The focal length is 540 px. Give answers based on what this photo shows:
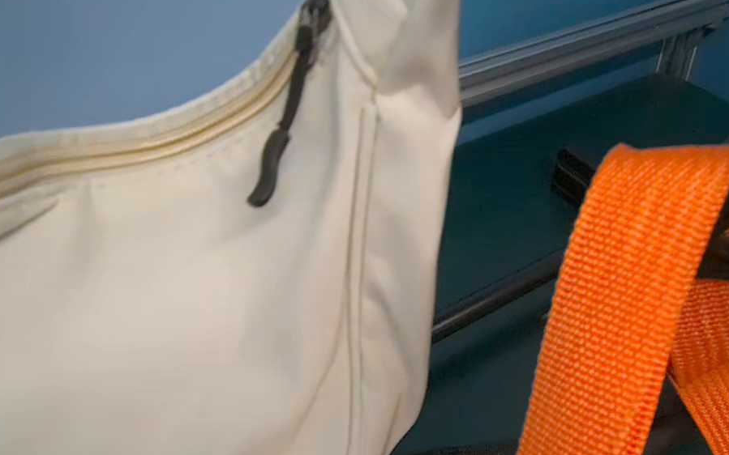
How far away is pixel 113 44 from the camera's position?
44.8 centimetres

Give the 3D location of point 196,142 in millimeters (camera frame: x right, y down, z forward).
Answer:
(-54, -24, 212)

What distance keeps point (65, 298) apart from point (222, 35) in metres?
0.323

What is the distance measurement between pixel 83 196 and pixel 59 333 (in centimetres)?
4.1

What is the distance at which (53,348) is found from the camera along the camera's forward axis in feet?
0.605

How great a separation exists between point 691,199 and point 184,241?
165 mm

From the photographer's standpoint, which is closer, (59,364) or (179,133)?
(59,364)

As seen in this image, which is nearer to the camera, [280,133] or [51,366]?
[51,366]

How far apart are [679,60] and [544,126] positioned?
0.827 feet

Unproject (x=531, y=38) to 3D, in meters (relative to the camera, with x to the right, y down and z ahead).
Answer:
(0.184, -0.186, 0.608)

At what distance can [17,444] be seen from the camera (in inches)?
6.87

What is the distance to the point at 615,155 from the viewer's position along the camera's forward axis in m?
0.106

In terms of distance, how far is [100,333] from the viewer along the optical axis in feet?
0.622

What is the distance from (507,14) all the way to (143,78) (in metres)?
0.342

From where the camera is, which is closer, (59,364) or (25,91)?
(59,364)

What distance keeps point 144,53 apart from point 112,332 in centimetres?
31.1

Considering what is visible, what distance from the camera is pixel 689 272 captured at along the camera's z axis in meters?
0.088

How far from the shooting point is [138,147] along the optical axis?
20.7 centimetres

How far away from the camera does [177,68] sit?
47.3 cm

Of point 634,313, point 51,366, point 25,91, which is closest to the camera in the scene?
point 634,313

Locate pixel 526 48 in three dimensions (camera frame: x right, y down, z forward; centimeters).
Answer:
(17.0, -16.8, 57.8)

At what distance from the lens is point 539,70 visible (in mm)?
577

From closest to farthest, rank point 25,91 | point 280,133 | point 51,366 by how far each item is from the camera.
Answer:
point 51,366, point 280,133, point 25,91
